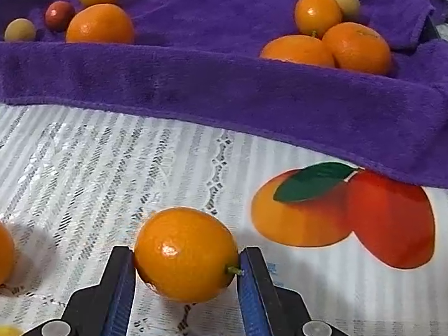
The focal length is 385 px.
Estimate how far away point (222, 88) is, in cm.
17.9
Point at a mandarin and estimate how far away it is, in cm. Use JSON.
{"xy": [99, 23], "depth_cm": 21.0}
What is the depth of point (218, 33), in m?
0.247
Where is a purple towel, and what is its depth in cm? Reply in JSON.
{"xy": [242, 98], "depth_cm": 17.9}
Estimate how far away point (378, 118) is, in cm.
15.6
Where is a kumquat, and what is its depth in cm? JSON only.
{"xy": [186, 254], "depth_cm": 11.0}
